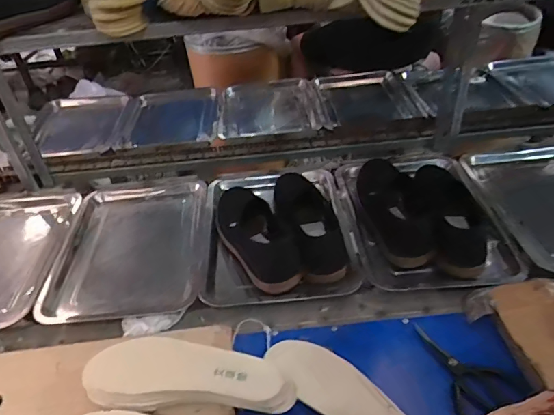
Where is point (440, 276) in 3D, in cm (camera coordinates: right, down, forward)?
(26.1, 11.0, 69.4)

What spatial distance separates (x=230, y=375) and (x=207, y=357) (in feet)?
0.139

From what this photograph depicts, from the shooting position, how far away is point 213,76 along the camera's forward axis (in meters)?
1.979

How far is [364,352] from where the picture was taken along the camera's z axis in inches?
26.02

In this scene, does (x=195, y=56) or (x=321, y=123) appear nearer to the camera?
(x=321, y=123)

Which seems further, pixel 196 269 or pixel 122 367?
pixel 196 269

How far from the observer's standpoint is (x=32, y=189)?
1008 mm

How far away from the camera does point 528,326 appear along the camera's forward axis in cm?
60.9

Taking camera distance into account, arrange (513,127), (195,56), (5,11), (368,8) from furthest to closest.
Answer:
1. (195,56)
2. (513,127)
3. (5,11)
4. (368,8)

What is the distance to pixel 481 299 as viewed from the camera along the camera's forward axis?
664mm

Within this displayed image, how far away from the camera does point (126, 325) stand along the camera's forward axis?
70.2cm

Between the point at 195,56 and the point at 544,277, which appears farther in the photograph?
the point at 195,56

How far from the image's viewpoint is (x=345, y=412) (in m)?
0.570

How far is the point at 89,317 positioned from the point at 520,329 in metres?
0.654

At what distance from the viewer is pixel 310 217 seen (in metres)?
0.852

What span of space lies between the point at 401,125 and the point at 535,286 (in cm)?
66.6

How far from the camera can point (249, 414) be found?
571mm

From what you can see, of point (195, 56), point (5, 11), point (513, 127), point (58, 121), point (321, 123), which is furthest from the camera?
point (195, 56)

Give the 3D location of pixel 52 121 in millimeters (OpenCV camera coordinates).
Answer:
(-701, -270, 1358)

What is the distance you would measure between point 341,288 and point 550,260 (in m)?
0.336

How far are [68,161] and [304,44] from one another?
1.646 m

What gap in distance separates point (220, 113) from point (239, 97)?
0.199m

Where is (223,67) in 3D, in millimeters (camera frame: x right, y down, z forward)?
(-240, -636, 1970)
